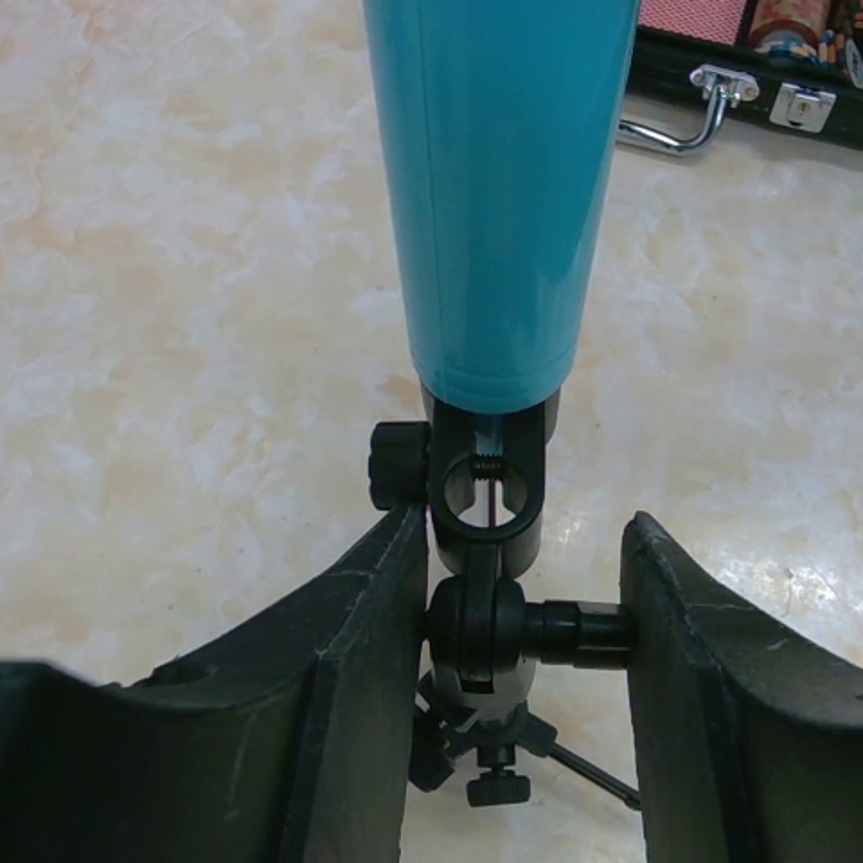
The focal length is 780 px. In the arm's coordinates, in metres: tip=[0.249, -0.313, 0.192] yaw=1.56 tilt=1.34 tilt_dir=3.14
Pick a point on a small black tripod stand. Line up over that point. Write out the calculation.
Small black tripod stand: at (452, 457)
Spot straight below the gripper: (519, 532)
Error right in the image ≈ -0.012 m
Error up in the image ≈ 0.009 m
Image right, in the arm's axes = (cos(yaw), sin(yaw)) = (cos(1.56), sin(1.56)) = (0.011, 1.000)
Image up, in the arm's axes = (-sin(yaw), cos(yaw)) = (-1.000, 0.011)
Move = error right × image right + error up × image up = -0.012 × (0.011, 1.000) + 0.009 × (-1.000, 0.011) = (-0.009, -0.012) m
Target = tip + move = (0.249, -0.313) + (-0.009, -0.012) = (0.240, -0.325) m
Length of the move = √((-0.009)² + (-0.012)²) = 0.015 m
Already lined up (within 0.02 m)? 0.015 < 0.02, so yes
